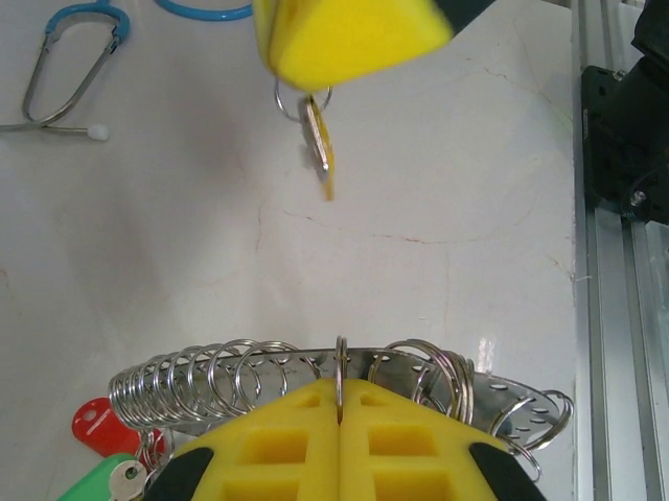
Question: Camera distance of the red tag near (100,427)? Tell me briefly.
Answer: Roughly 0.199 m from the viewpoint.

Question: Give the depth of the stethoscope near (74,57) relative to the camera. Tell me briefly.
Answer: 0.350 m from the camera.

Question: How far away does the green tag near (94,481) sit from the point where this was shot? Tell me briefly.
Answer: The camera is 0.186 m from the green tag near (94,481).

Question: Range to the surface at (66,323)? Tell me briefly.
Answer: 0.231 m or so.

